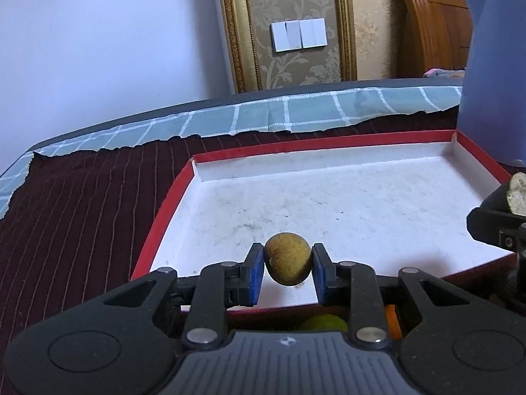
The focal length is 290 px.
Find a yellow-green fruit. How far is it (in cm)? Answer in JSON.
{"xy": [289, 252], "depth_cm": 13.8}
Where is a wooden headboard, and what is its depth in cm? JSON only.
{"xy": [436, 30], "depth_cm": 88.1}
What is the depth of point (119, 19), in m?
0.663
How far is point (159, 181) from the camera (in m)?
0.340
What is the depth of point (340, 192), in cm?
28.4
